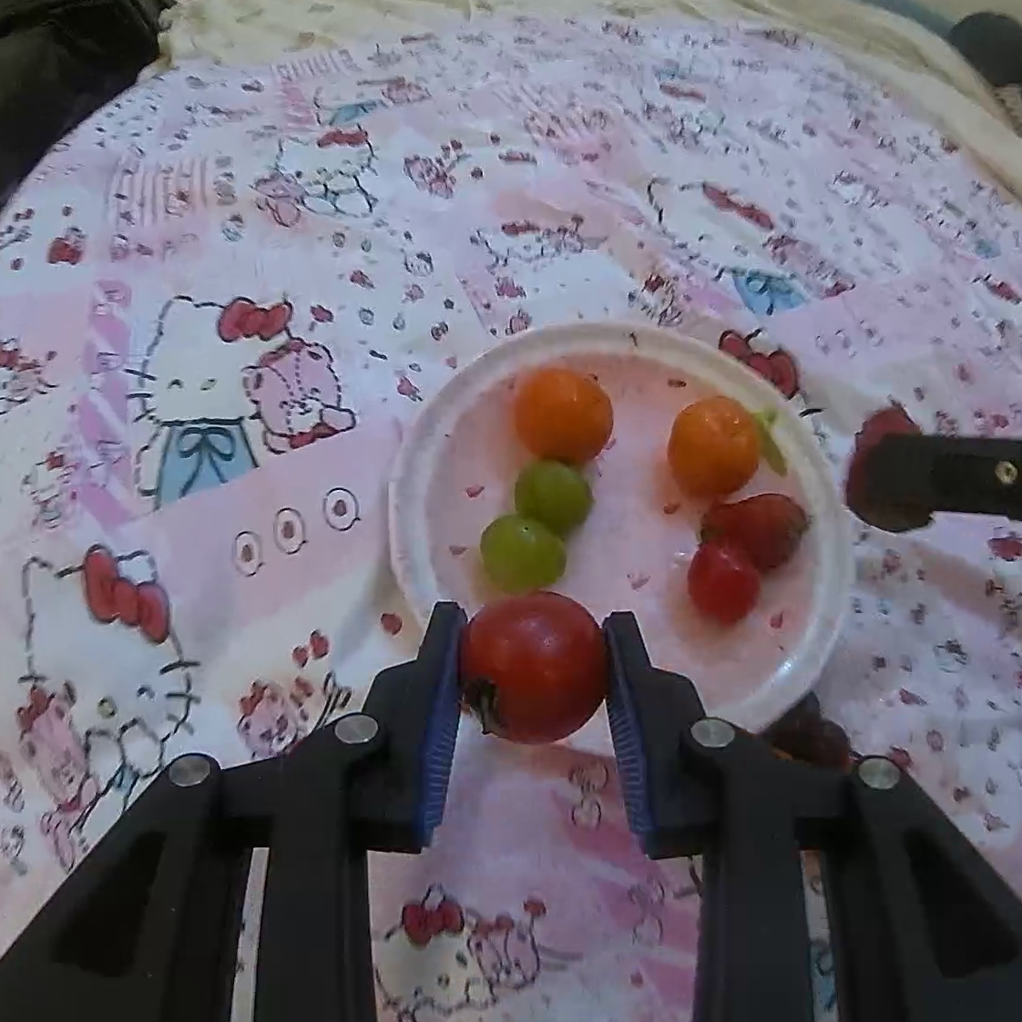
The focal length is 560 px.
Prompt: Is the cherry tomato at pixel column 722, row 575 nearer the camera than the cloth at pixel column 338, row 225, or is it the reverse?
Response: the cherry tomato

Prompt: is the freed tomato at pixel column 530, row 661 thinner than 0.05 m across
Response: yes

Prompt: Next: the freed tomato at pixel column 530, row 661 or the strawberry at pixel column 768, row 526, which is closer to the camera?
Response: the freed tomato

